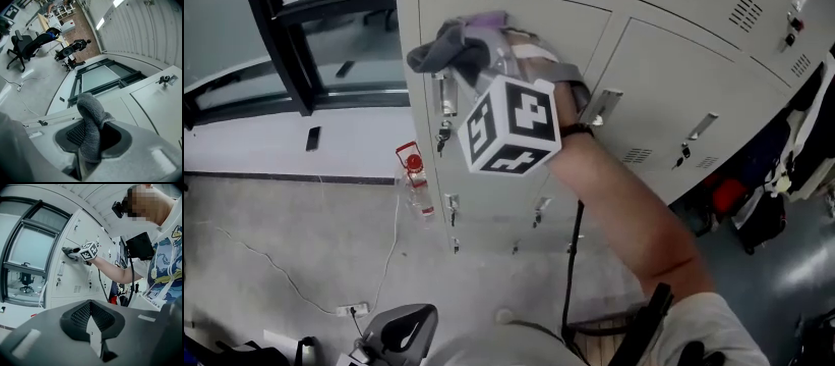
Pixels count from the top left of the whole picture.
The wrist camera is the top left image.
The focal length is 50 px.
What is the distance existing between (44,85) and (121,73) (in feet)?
8.103

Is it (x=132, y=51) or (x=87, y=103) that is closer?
(x=87, y=103)

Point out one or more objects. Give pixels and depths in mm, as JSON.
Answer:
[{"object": "dark grey cloth", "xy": [91, 121], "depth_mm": 83}]

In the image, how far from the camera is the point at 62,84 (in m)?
1.836

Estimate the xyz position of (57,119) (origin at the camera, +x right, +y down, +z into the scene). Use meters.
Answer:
(-0.124, 0.108, 0.171)

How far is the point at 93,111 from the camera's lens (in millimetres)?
83

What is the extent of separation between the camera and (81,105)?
0.090 meters

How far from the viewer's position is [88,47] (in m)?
3.455

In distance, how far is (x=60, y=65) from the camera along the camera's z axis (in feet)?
7.803

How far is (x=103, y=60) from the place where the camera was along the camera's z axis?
3307 mm

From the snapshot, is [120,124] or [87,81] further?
[87,81]

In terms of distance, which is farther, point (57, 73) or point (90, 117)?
point (57, 73)

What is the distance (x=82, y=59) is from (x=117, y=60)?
265.5cm

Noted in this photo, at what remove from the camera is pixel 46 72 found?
1.428m

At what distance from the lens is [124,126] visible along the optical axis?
0.188ft

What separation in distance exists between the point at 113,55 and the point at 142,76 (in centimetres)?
200.3

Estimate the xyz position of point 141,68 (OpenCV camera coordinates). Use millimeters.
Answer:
(1408, -637, 1085)

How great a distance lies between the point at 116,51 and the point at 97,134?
3462 mm
